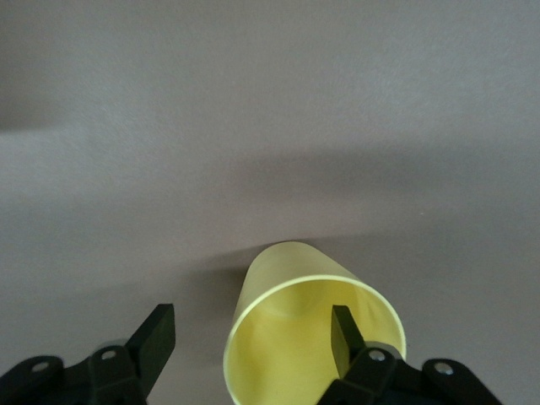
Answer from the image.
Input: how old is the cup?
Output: Can't tell from the photo
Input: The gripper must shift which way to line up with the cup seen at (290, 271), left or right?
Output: right
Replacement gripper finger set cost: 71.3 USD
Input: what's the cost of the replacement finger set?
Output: 71.3 USD
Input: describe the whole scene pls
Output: A plain yellow cup sits on a smooth grey surface with its open end toward the camera. Two black gripper fingers come in from the bottom edge, and the right one overlaps the cup's opening. Soft shadows fall across the otherwise bare surface.
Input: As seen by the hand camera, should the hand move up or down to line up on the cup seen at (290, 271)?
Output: up
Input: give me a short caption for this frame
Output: Yellow cup by gripper fingers
